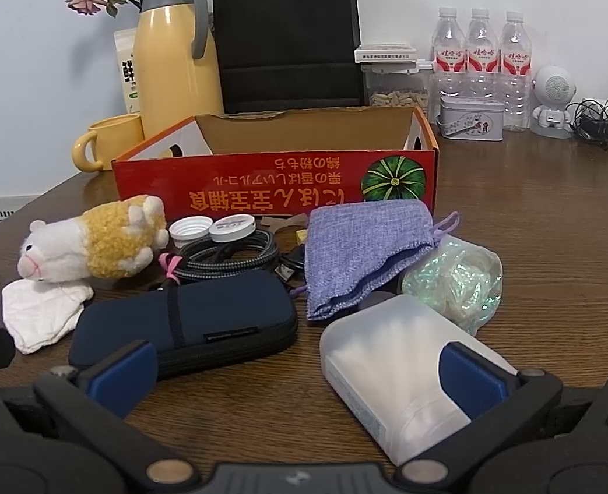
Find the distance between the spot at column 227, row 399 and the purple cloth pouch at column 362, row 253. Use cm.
approx 13.0 cm
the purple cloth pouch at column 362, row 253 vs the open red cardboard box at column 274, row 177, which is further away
The open red cardboard box is deeper.
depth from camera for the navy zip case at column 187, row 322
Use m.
Looks like 0.241 m.
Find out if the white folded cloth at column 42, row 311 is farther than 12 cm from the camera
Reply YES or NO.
YES
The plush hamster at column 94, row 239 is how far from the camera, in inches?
Looks like 11.7 in.
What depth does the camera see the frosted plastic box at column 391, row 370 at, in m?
It's about 0.184 m away.
